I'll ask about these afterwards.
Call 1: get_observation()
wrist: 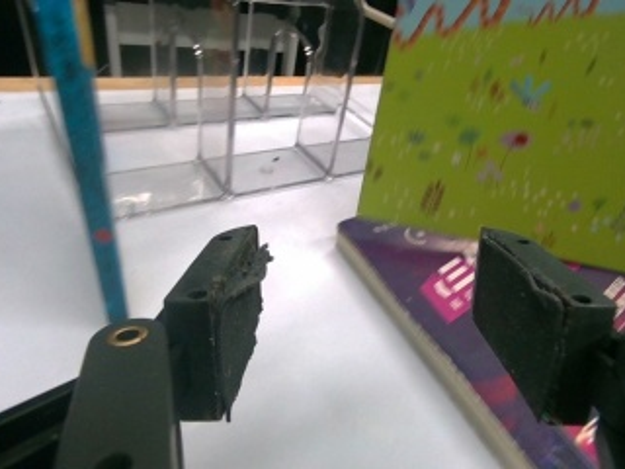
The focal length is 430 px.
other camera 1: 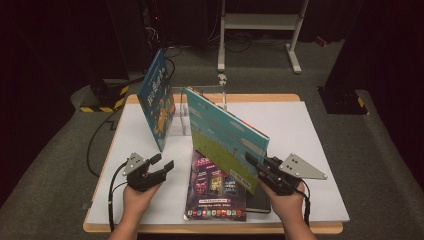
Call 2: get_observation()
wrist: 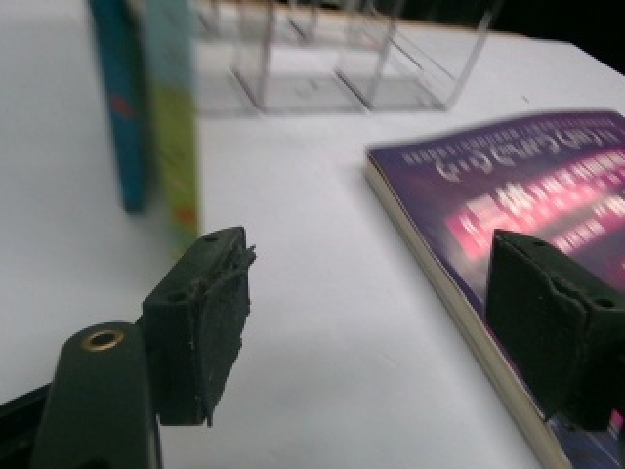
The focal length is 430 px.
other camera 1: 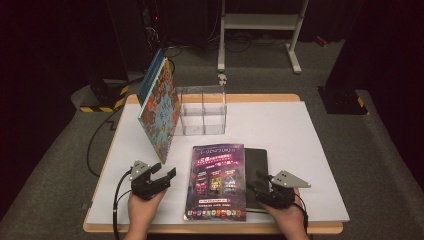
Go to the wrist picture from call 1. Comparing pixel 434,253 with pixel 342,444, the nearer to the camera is pixel 342,444.
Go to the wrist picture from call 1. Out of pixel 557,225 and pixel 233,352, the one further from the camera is pixel 557,225.
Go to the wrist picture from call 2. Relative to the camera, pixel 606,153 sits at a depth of 230 millimeters.
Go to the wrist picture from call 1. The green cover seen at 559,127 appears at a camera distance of 200 millimeters.
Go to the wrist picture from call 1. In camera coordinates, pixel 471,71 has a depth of 200 millimeters.
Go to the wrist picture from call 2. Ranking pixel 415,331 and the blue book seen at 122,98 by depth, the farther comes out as pixel 415,331.
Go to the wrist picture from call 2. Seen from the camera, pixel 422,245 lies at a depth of 190 millimeters.
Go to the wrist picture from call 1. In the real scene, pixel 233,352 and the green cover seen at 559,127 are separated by 196 millimeters, point to point.
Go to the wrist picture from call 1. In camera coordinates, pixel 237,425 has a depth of 159 millimeters.
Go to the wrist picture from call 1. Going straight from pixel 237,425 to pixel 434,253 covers 130 millimeters.
